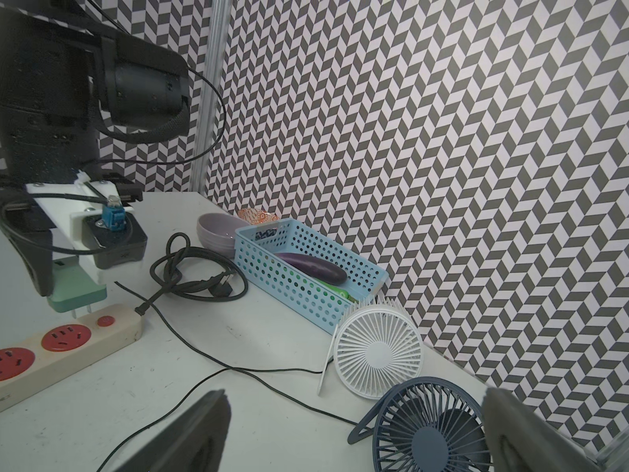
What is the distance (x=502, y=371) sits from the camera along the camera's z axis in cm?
49.0

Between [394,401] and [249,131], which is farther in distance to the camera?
[249,131]

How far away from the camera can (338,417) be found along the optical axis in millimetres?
348

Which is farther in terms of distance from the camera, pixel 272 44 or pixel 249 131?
pixel 249 131

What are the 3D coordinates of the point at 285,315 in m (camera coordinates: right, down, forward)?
(-0.050, 0.142, 0.502)

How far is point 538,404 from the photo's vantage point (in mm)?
462

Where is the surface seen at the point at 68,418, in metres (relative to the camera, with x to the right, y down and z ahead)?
(-0.238, 0.166, 0.273)

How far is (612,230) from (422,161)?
32.5 cm

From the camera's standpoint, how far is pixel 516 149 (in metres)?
0.438

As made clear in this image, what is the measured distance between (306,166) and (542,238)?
51.9 cm

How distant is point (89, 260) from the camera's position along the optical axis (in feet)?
0.807

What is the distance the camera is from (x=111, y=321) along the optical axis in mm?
352

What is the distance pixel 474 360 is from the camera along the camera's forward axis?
516 millimetres

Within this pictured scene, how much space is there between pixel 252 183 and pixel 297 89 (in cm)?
27.0

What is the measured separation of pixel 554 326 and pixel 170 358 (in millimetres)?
633

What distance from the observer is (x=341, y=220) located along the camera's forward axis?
64.8 centimetres

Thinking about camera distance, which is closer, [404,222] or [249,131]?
[404,222]

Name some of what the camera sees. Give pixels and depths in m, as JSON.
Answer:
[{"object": "green plug", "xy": [76, 292], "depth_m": 0.302}]
